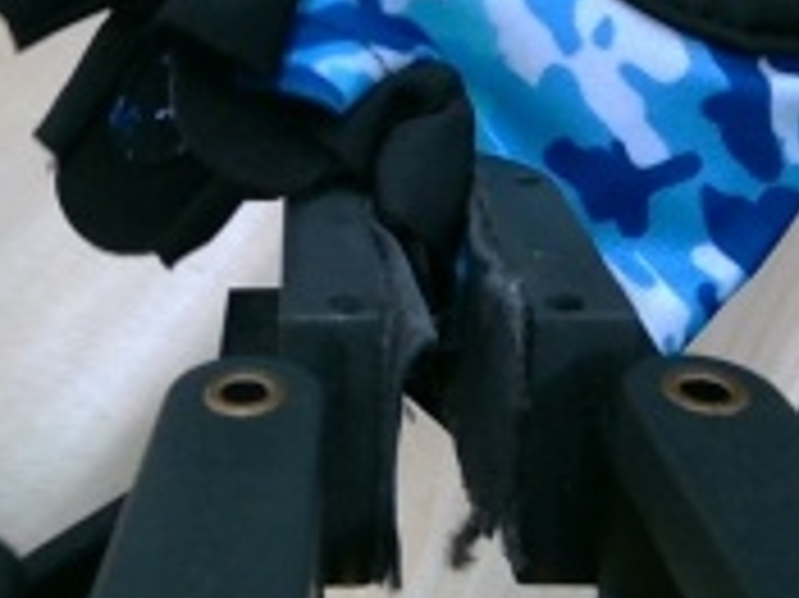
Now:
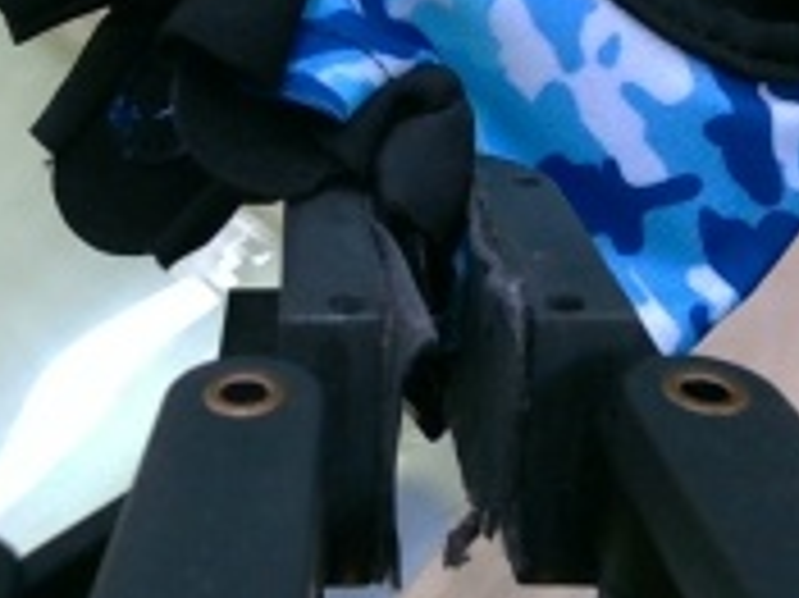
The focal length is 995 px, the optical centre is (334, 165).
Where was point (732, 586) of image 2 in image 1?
on the gripper
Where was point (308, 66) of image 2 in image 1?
moved
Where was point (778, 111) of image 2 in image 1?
moved
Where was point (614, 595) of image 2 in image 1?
on the gripper
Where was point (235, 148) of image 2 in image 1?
on the gripper
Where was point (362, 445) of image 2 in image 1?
on the gripper
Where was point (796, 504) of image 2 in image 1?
on the gripper
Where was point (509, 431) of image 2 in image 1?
on the gripper
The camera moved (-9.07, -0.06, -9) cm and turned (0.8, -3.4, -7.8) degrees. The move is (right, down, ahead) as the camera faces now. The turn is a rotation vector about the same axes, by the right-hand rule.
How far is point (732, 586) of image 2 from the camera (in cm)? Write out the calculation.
Match in image 1: it moves with the camera, so can't triangulate
Depth by eye ≈ 5.1 cm
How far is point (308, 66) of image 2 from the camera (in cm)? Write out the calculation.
Match in image 1: it moved, so can't triangulate
Depth by eye ≈ 9.5 cm
